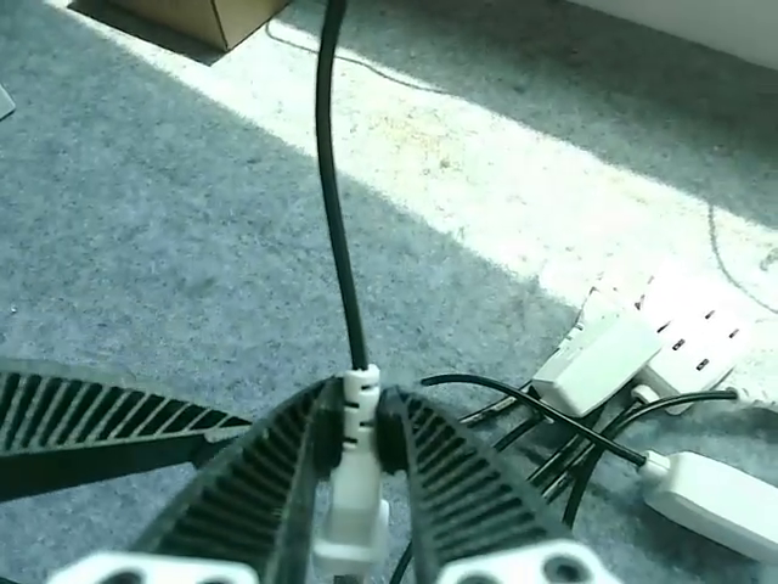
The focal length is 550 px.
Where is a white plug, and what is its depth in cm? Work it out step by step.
Location: (700, 493)
Edges: (700, 533), (731, 467)
Size in pixels = √((731 - 700)² + (533 - 467)²) = 73 px
True size ≈ 2.6 cm
Distance = focal length · true size / size in pixels = 550 · 2.6 / 73 = 19.6 cm
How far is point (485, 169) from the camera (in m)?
0.316
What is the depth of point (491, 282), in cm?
27.3
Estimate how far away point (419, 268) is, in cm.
27.9
